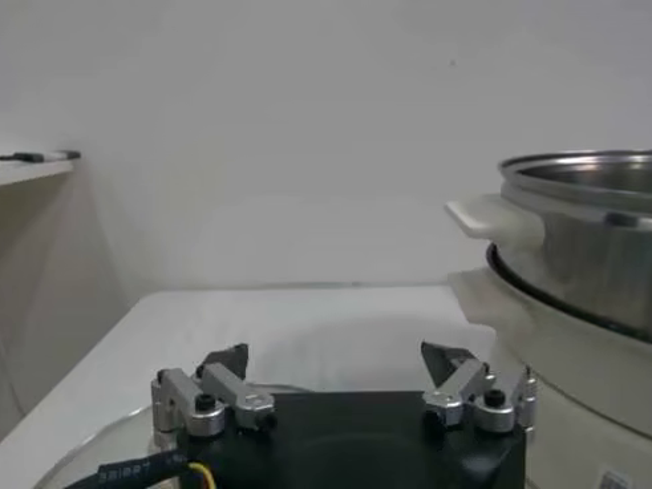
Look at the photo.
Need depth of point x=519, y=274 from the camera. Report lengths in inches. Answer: 11.6
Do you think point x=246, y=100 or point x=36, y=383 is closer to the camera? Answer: point x=246, y=100
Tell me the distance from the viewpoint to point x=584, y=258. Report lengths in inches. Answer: 9.4
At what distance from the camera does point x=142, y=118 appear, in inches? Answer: 24.7
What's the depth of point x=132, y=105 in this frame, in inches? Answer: 24.5
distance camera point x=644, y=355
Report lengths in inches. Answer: 8.7
